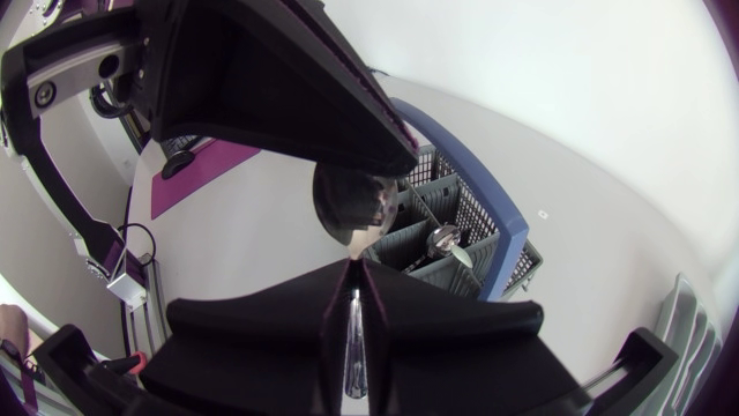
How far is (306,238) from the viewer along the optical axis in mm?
417

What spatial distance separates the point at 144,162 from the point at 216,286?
772 millimetres

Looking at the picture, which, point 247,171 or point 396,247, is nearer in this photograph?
point 396,247

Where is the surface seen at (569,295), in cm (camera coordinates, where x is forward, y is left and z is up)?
(26.6, -30.2, -14.4)

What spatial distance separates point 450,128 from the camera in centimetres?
59.1

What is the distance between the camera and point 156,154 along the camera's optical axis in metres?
0.788

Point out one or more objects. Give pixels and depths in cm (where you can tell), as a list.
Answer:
- basket (479, 225): 31.3 cm
- spoon (351, 207)

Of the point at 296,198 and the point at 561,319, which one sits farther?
the point at 296,198

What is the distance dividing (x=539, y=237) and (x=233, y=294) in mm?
491

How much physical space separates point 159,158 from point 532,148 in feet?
3.773

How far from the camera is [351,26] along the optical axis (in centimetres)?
89.5

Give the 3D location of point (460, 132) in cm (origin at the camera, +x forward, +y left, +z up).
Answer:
(57.9, -23.9, 14.8)

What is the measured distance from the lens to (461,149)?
0.174 metres

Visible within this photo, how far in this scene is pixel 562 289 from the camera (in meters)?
0.275

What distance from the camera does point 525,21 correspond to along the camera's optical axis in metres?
0.414

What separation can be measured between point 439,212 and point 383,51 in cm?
75.2

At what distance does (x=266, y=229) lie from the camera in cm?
44.3

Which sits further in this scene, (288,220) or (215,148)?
(215,148)
